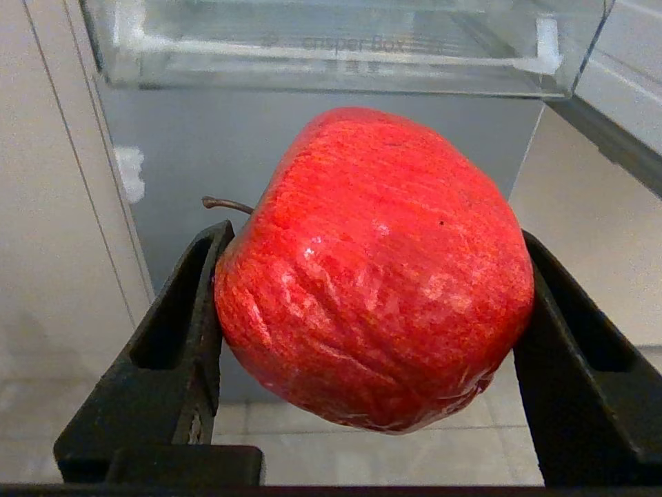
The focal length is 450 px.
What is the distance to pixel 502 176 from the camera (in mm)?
706

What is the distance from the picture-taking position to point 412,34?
20.61 inches

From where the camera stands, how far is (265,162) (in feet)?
2.20

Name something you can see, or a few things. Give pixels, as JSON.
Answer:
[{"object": "red apple", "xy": [374, 269]}]

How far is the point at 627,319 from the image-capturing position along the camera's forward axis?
3.627 ft
